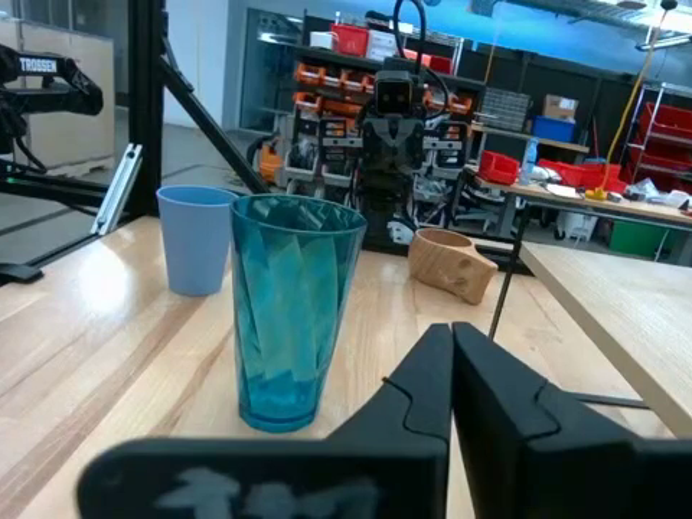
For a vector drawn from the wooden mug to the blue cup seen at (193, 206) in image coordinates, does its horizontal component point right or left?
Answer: left
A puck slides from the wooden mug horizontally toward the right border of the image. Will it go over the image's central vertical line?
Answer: no
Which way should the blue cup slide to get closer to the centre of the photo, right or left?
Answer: right
